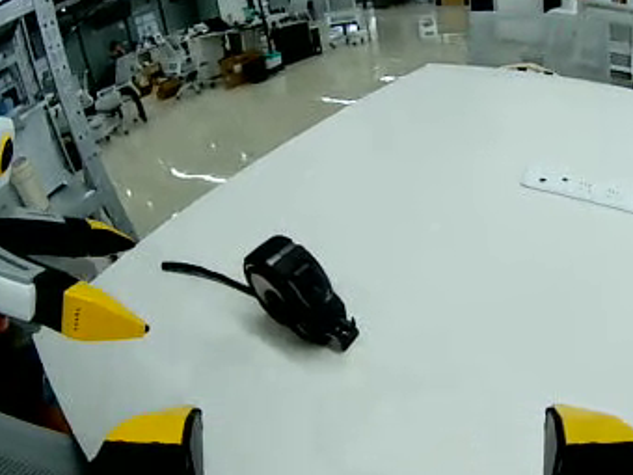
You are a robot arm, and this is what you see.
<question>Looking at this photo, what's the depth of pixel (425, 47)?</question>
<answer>It's 4.525 m away.</answer>
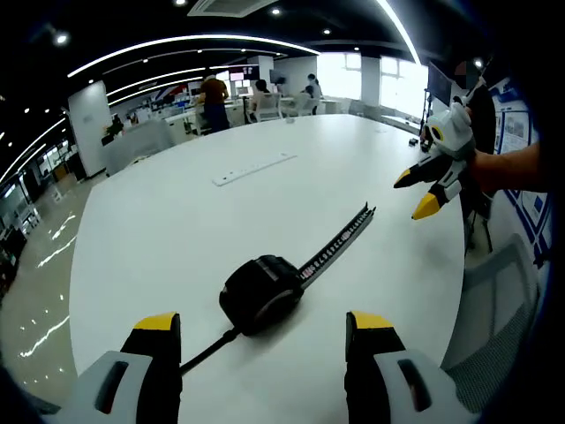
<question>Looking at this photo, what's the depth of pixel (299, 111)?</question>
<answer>It's 3.208 m away.</answer>
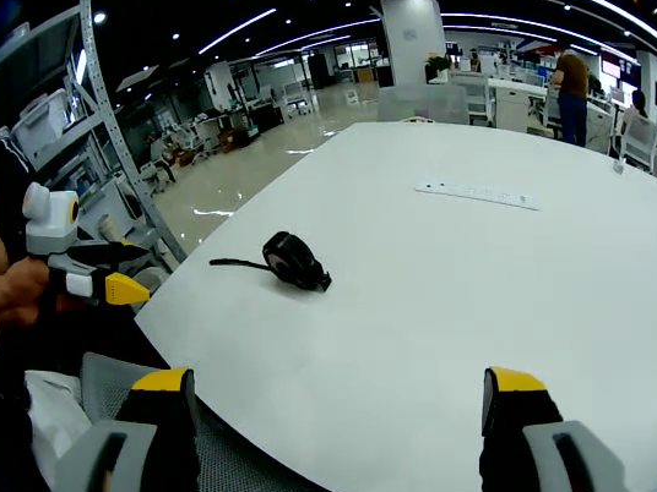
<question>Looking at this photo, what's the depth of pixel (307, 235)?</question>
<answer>It's 0.529 m away.</answer>
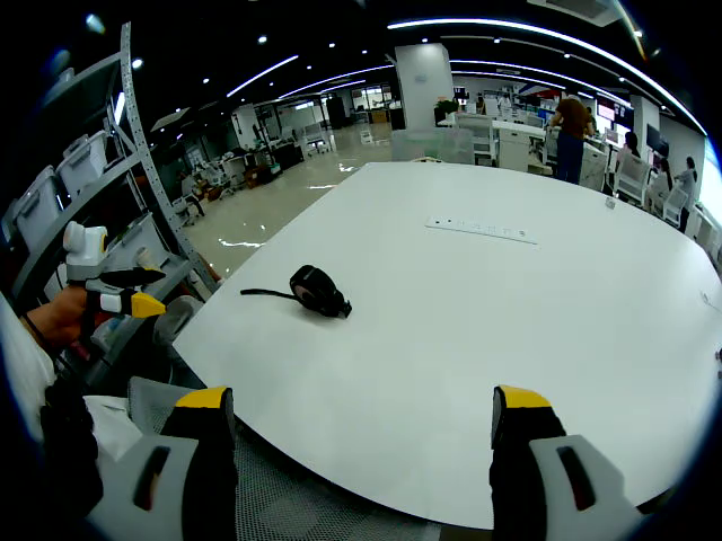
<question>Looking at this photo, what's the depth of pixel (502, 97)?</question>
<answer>It's 3.804 m away.</answer>
